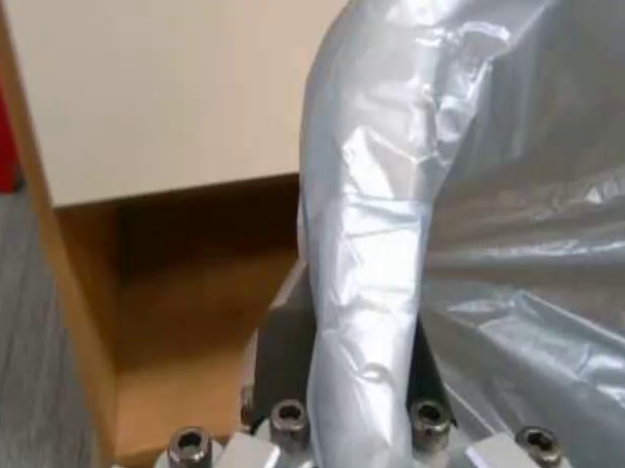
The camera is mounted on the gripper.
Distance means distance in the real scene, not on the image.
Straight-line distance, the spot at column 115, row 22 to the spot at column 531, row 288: 9 inches.
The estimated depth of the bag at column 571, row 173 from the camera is 7 inches.
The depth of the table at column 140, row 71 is 11 inches.
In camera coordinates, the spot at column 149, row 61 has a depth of 11 inches.
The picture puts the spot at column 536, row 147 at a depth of 6 inches.
